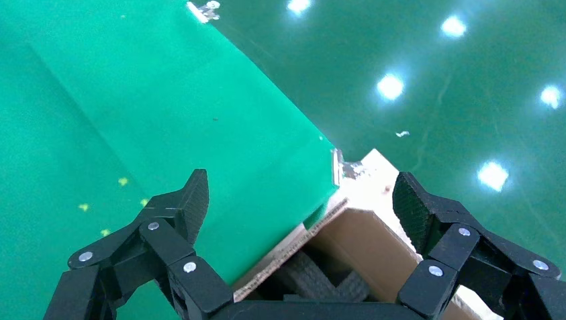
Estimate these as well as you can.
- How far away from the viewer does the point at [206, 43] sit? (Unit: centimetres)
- 62.2 centimetres
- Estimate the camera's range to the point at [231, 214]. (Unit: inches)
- 19.9 inches
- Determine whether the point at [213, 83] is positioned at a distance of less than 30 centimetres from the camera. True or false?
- false
